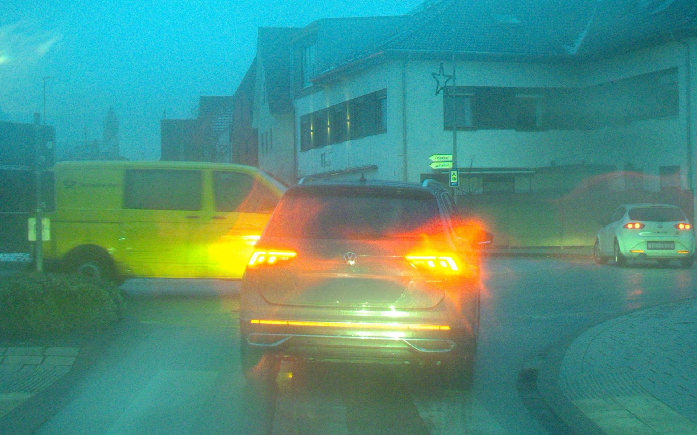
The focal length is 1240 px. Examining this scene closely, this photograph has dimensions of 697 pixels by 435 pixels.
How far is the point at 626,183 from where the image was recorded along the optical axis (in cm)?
4736

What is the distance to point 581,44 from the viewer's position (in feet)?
164

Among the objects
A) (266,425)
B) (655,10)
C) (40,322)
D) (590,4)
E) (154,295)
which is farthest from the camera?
(590,4)

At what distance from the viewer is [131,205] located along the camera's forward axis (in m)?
17.6

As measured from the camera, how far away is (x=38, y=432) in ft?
25.5

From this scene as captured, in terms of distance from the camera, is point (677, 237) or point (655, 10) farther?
point (655, 10)

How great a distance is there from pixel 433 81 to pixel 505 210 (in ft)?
22.8

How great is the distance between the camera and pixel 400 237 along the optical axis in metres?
8.91

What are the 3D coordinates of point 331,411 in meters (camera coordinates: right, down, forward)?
(-0.10, 1.39, 8.79)

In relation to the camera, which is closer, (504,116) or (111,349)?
(111,349)

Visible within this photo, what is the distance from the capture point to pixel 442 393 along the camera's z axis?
933cm

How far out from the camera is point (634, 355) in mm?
11461

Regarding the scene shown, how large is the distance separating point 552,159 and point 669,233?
22434 mm

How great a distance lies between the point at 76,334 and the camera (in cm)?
1214

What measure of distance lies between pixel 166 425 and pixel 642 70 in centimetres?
4044

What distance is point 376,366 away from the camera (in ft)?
29.1

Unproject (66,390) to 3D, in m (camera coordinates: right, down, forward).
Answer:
(-2.15, 1.35, 9.54)

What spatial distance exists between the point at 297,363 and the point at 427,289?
1074 millimetres

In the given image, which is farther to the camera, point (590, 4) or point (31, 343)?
point (590, 4)

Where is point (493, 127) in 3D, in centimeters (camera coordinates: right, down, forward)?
(575, -332, 4867)

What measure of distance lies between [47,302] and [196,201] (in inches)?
221

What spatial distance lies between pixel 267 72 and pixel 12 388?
63284 mm

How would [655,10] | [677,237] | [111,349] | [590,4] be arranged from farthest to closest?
[590,4] > [655,10] > [677,237] > [111,349]
